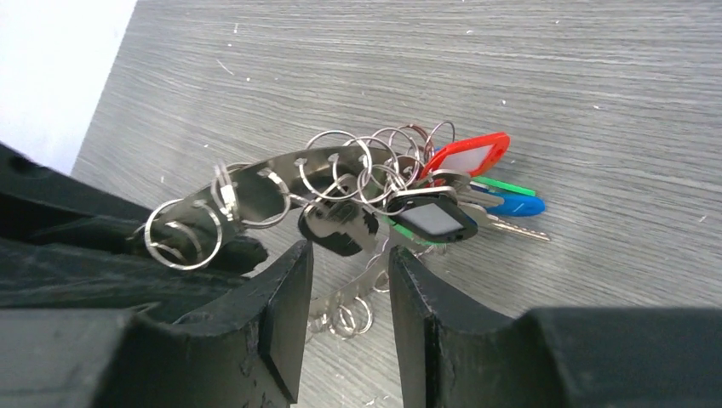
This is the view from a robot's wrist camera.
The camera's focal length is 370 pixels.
Query: Which is further into the scene, pixel column 68, row 142 or pixel column 317, row 351?
Result: pixel column 68, row 142
Query: How far is it from pixel column 68, row 142 over to pixel column 329, row 79, in cm?
Result: 45.7
Query: what is distance of pixel column 311, row 325 to the camera
I need it in cm.
Result: 24.1
Query: Please tell me the depth of pixel column 329, row 79 as seen from the camera. I need it in cm.
Result: 27.5
Query: Depth of pixel column 445, row 325 from the viewer, in cm?
Result: 6.7
